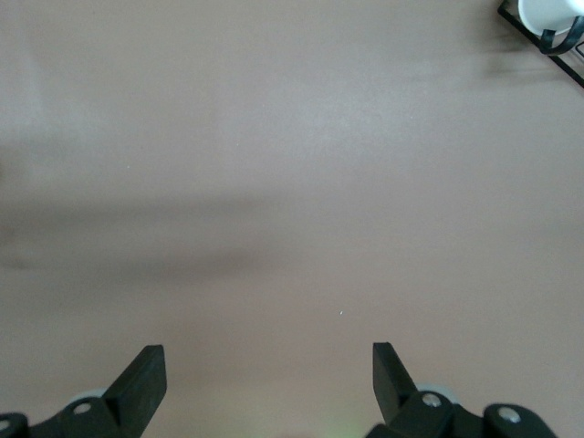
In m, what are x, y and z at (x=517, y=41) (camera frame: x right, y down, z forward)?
(0.351, -0.281, 0.549)

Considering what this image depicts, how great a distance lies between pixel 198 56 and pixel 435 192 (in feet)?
1.457

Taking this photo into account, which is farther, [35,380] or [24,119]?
[35,380]

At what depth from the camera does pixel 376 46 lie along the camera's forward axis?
0.547 meters

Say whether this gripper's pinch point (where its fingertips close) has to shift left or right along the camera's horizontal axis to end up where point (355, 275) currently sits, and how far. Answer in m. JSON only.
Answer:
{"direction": "right", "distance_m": 0.119}

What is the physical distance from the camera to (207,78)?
0.552 metres

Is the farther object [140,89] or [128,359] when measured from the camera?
[128,359]

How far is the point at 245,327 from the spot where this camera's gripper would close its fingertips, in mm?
501

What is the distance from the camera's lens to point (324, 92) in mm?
560

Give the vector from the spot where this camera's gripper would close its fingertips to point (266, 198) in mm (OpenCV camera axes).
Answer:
(-35, -97, 429)

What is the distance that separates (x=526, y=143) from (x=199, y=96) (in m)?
0.541

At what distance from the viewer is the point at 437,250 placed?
0.618 metres

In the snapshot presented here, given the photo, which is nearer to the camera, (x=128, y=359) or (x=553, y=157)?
(x=553, y=157)

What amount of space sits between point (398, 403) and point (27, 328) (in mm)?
742

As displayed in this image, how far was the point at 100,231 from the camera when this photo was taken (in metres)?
0.599

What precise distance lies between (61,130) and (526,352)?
91.1cm

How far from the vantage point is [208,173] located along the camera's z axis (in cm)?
58.3

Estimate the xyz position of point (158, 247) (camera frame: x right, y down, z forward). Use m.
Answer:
(-0.234, 0.047, 0.607)

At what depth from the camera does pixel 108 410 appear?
0.107 meters

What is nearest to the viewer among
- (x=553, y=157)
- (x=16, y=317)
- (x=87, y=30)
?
(x=87, y=30)

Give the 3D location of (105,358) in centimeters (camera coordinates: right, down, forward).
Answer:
(-34.9, 25.5, 64.8)

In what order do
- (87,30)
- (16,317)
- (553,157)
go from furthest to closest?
(16,317)
(553,157)
(87,30)

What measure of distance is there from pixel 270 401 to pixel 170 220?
15.41 inches

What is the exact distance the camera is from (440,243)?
0.615m

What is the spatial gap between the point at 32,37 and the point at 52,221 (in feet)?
0.938

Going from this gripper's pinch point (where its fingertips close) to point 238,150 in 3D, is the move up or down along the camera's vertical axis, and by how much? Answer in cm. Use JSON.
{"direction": "up", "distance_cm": 17.4}

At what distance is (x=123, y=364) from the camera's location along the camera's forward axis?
2.131ft
